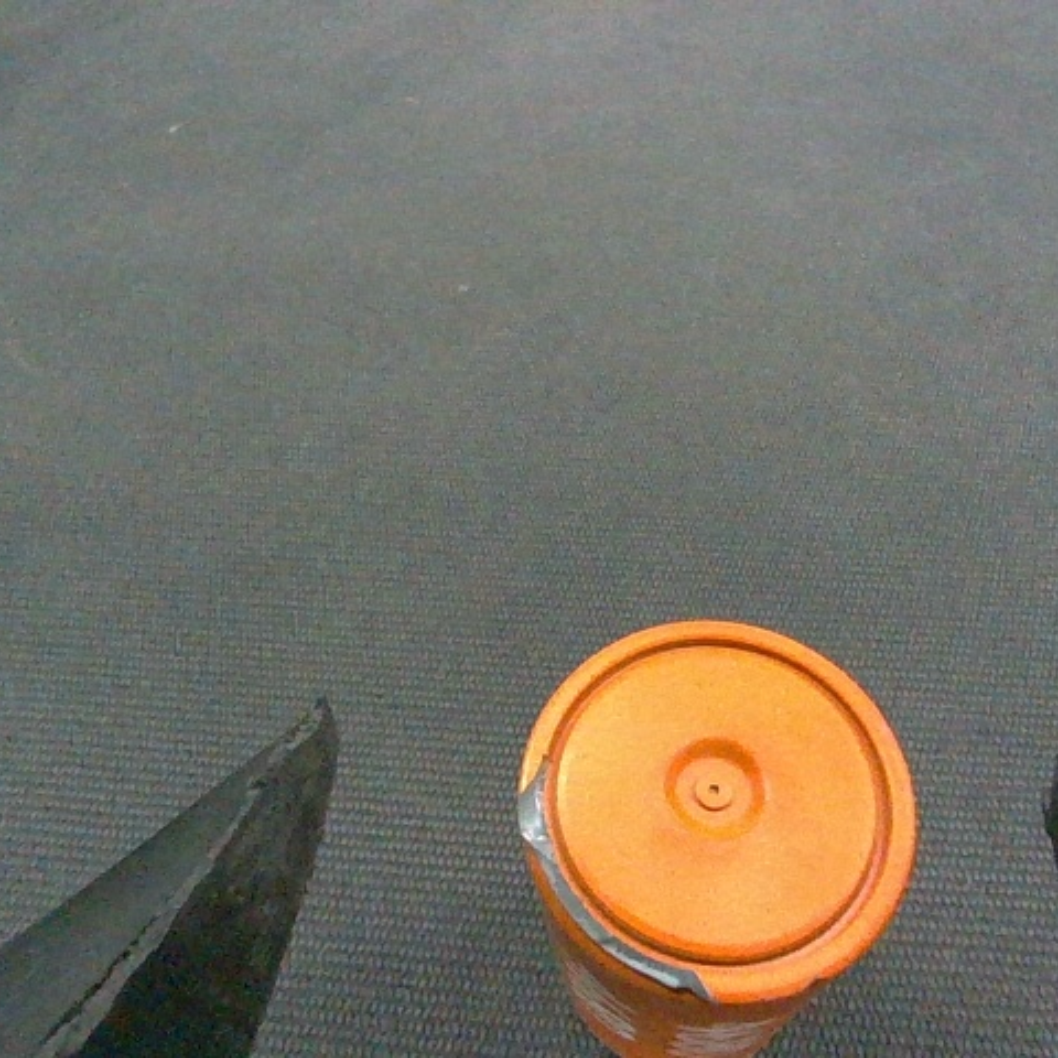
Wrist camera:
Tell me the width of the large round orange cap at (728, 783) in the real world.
4.1 centimeters
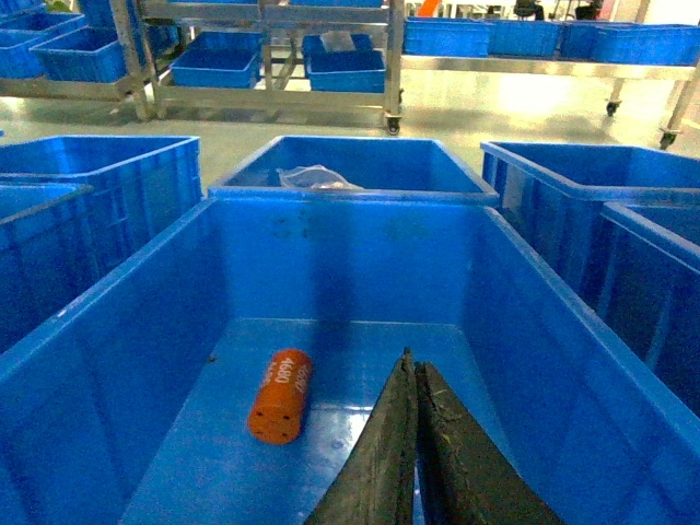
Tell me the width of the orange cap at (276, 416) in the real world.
4.0 centimeters
